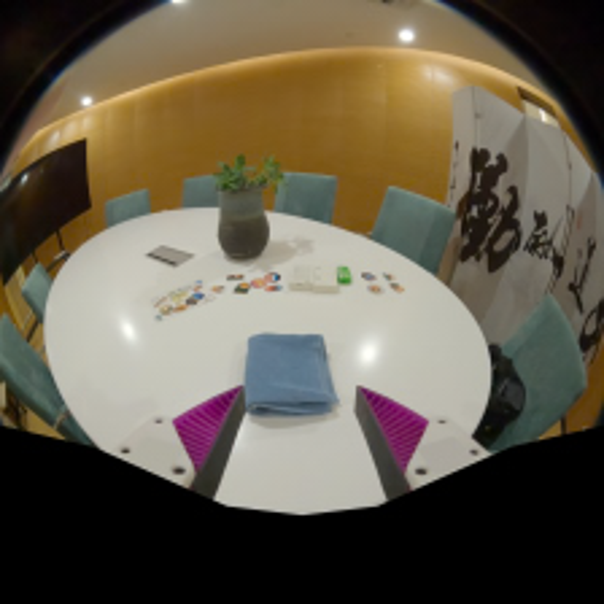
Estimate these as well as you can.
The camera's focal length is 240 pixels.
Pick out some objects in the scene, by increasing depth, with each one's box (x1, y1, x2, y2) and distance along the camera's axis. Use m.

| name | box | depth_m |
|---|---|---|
| folded blue towel | [245, 334, 337, 415] | 0.440 |
| green plant | [213, 154, 283, 191] | 0.681 |
| dark gray vase | [218, 189, 270, 259] | 0.798 |
| gray notebook | [148, 245, 194, 267] | 0.949 |
| teal chair | [369, 186, 456, 275] | 1.208 |
| teal chair | [105, 189, 151, 227] | 1.582 |
| teal chair | [275, 173, 337, 224] | 1.650 |
| teal chair | [181, 175, 218, 208] | 1.749 |

